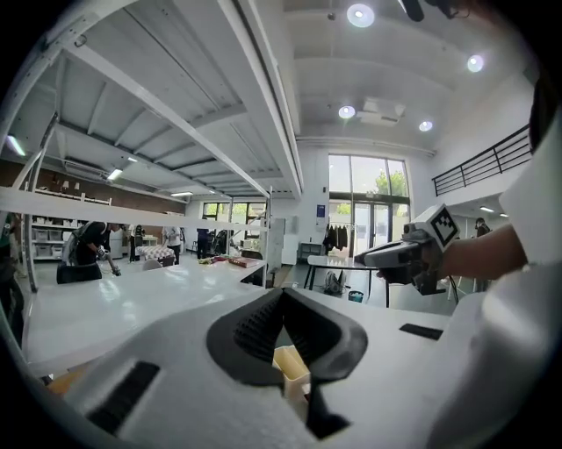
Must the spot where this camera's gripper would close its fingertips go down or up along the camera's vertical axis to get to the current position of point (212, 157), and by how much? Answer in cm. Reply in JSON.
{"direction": "up", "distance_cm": 47.8}

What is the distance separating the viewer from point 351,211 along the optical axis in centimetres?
471.9

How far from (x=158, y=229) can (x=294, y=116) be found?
22.270 feet

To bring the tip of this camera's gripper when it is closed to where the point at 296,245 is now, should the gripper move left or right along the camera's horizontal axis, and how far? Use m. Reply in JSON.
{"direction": "right", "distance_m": 0.560}

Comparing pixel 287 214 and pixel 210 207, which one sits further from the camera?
pixel 210 207

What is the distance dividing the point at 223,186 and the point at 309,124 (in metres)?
5.28

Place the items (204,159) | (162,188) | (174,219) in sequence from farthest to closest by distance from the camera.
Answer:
(162,188)
(204,159)
(174,219)

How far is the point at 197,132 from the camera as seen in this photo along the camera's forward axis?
0.51 m

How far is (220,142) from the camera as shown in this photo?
202.4 centimetres

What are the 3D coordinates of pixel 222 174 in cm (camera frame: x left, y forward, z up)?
(48.8, 103.1, 40.7)

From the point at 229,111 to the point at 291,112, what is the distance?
3.48 m

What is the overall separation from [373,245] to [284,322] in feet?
18.52

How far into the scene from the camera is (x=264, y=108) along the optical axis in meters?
1.10

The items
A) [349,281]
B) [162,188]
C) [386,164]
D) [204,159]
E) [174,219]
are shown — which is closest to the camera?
[174,219]

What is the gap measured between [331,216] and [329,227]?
0.54 m

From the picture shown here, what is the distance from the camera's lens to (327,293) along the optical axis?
2236 mm

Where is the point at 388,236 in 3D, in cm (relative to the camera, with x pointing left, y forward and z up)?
(-418.7, 424.9, -56.2)

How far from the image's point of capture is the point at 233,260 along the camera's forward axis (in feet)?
4.39

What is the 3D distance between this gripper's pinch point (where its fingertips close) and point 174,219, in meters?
0.58

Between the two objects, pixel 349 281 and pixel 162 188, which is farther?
pixel 162 188

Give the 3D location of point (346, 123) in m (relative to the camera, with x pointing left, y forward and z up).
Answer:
(-2.674, 4.264, 4.000)

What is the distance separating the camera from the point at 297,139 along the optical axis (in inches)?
188.47

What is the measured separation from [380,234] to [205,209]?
7.68 metres

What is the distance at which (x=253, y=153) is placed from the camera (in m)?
2.47

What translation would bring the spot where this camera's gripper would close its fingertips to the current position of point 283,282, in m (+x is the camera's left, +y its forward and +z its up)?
(-0.059, 2.690, -1.318)

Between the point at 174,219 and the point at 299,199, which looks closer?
the point at 174,219

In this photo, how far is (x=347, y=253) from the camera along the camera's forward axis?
4493mm
